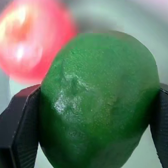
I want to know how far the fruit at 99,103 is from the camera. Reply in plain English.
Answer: The distance between the lens and the fruit at 99,103 is 73 millimeters.
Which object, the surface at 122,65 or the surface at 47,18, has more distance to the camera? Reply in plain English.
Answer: Between the surface at 122,65 and the surface at 47,18, the one lying at greater depth is the surface at 47,18.
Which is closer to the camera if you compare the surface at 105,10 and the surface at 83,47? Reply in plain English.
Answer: Of the surface at 105,10 and the surface at 83,47, the one in front from the camera's view is the surface at 83,47.
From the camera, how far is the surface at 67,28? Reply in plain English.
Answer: The surface at 67,28 is at a depth of 154 millimeters.
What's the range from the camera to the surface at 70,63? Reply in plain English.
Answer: The camera sees the surface at 70,63 at a depth of 78 millimeters.
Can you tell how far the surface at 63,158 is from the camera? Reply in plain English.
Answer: The camera sees the surface at 63,158 at a depth of 78 millimeters.
